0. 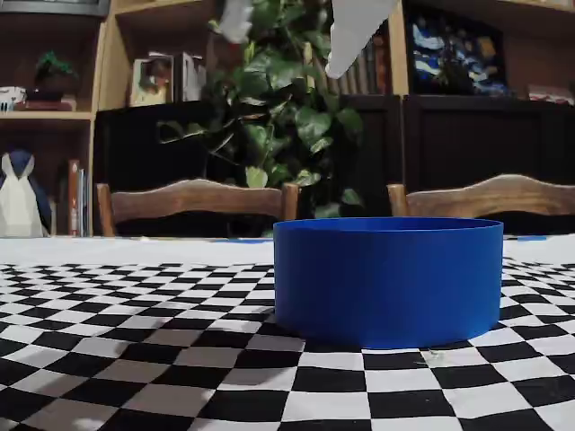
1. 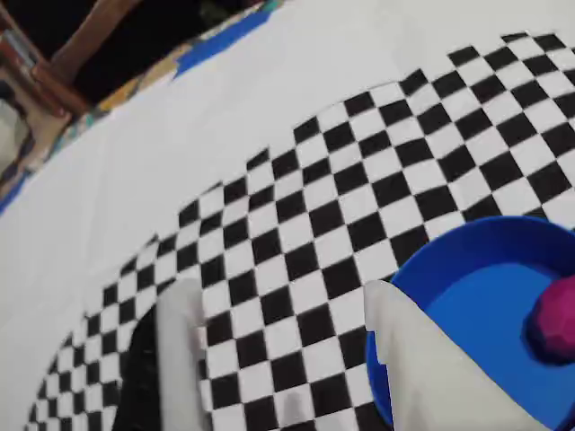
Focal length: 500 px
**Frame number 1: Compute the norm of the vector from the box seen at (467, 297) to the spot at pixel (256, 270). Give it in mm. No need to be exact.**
approx. 126 mm

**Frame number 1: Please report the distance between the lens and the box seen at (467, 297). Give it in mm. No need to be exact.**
approx. 213 mm

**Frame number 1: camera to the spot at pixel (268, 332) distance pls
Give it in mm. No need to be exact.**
approx. 257 mm

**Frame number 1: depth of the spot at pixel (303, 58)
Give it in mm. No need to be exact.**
approx. 383 mm

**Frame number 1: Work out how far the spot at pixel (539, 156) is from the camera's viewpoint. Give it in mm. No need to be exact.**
approx. 234 mm

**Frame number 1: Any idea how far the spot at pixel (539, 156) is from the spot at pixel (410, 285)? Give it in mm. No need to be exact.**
approx. 103 mm

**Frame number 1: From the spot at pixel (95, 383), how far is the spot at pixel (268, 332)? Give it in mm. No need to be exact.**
approx. 152 mm

